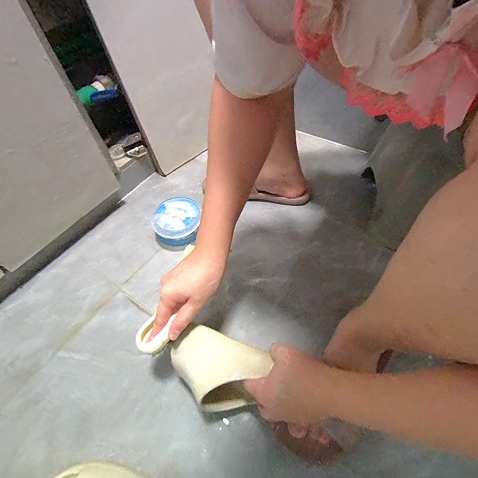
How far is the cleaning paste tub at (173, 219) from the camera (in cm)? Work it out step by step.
Edge pixels: (175, 197), (175, 247)
Real size: about 11.5 cm
Size in pixels = 247 - 197 = 50 px
Focal length: about 270 px
Distance = focal length * real size / size in pixels = 270 * 11.5 / 50 = 62.1 cm
